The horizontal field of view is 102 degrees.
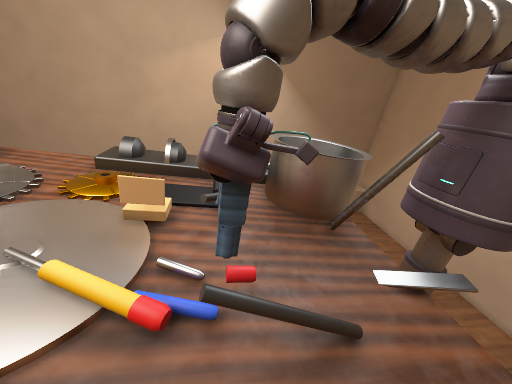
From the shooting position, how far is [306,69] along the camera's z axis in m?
2.191

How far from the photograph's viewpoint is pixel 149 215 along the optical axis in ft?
1.738

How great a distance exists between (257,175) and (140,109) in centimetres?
236.5

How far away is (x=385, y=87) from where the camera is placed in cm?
240.3

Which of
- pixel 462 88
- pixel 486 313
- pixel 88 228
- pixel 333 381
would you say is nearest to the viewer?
pixel 333 381

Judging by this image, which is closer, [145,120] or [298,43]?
[298,43]

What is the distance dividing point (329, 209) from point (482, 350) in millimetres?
427

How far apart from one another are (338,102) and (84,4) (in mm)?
2493

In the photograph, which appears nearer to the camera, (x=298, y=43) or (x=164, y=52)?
(x=298, y=43)

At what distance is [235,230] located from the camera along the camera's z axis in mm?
314

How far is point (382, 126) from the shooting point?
2.531 meters

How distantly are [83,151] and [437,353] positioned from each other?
2.868 metres

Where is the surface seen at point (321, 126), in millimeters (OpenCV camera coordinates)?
(773, -773, 2476)

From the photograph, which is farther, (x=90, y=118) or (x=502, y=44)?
(x=90, y=118)

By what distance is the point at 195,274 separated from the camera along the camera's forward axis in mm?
403

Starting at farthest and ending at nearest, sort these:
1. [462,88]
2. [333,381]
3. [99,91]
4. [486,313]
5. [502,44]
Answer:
[99,91], [462,88], [486,313], [502,44], [333,381]

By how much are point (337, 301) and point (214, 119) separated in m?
2.174

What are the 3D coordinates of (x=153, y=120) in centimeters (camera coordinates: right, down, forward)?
(-105.7, -73.7, 216.3)

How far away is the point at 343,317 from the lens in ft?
1.280

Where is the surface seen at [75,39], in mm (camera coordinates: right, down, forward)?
(-1550, -1309, 1801)

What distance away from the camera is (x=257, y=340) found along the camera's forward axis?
328 mm

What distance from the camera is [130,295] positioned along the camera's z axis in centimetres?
31.3

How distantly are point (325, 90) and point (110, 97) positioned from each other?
219.5 centimetres
